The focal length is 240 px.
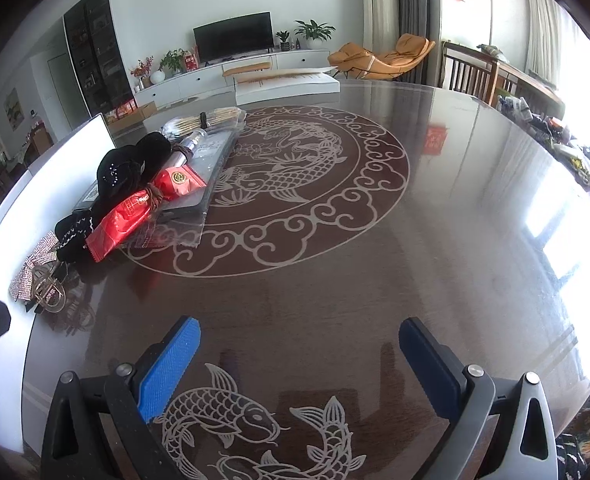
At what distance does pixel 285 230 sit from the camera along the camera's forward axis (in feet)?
0.58

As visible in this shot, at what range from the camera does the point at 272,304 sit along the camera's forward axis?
0.457 ft

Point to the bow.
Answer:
[35, 272]

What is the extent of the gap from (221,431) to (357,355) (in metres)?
0.09

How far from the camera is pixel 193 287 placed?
151mm

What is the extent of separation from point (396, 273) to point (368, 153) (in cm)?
15.0

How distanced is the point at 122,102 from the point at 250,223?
333.8 centimetres

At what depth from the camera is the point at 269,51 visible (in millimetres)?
2113

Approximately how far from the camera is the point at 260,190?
211mm

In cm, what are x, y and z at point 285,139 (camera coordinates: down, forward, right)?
(-12.1, 27.3, -1.2)

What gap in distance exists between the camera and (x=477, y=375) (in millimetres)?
55

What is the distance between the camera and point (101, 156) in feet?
0.84

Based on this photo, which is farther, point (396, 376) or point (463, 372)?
point (396, 376)

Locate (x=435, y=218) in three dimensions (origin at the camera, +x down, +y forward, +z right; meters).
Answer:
(-0.018, 0.173, 0.115)

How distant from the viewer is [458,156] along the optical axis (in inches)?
9.35

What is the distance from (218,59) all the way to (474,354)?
312.0cm

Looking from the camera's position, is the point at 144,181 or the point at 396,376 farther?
the point at 144,181

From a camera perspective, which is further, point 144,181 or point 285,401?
point 144,181
